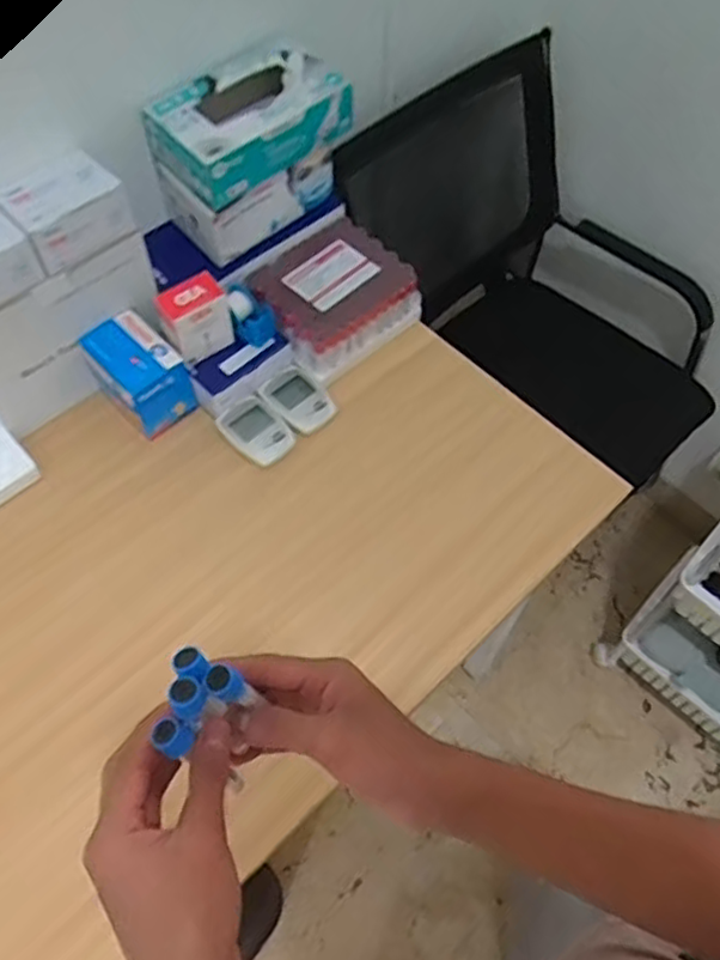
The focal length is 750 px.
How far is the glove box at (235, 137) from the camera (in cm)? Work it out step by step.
Edge pixels: (166, 167), (332, 69)
True size ≈ 20.7 cm
Apparent size = √((332 - 166)² + (167 - 69)²) = 193 px
Distance = focal length · true size / apparent size = 750 · 20.7 / 193 = 80.4 cm
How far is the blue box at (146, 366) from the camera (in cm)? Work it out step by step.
Edge pixels: (105, 320), (174, 424)
True size ≈ 13.7 cm
Apparent size = √((174 - 105)² + (424 - 320)²) = 125 px
Distance = focal length · true size / apparent size = 750 · 13.7 / 125 = 82.2 cm
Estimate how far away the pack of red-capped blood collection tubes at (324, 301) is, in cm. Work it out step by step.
Edge pixels: (292, 350), (413, 270)
True size ≈ 17.2 cm
Apparent size = √((413 - 292)² + (350 - 270)²) = 145 px
Distance = focal length · true size / apparent size = 750 · 17.2 / 145 = 89.0 cm
